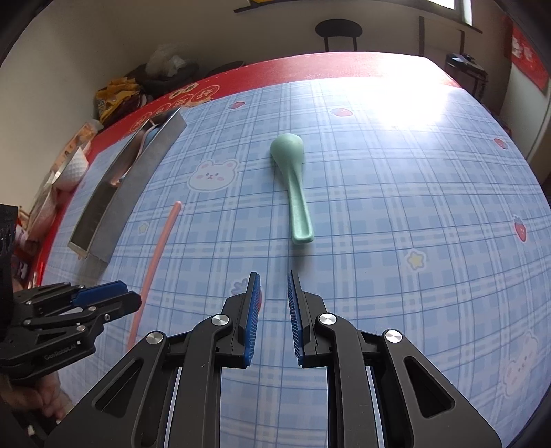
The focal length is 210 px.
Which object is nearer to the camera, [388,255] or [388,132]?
[388,255]

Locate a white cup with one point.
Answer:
(74, 168)

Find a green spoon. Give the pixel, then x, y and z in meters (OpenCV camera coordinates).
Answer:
(294,182), at (0.022, -0.043, 0.192)

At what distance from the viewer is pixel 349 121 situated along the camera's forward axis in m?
0.23

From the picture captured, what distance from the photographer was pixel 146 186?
27.3 cm

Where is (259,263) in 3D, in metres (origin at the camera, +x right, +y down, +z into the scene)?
(-0.010, 0.028, 0.171)

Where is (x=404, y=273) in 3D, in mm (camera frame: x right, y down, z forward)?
(100, 33, 135)

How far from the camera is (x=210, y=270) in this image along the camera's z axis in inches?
7.04

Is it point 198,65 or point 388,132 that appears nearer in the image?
point 388,132

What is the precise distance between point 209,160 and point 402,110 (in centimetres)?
27.6

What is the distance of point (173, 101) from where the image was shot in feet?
1.48

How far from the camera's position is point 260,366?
13.0 centimetres

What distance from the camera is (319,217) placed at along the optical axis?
6.98 inches

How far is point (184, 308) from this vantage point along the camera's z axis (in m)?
0.17

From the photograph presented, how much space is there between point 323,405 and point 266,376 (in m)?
0.05

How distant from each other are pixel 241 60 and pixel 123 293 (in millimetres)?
1313

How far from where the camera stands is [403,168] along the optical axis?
0.586 ft

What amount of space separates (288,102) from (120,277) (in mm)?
336

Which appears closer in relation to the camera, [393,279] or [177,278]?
[393,279]
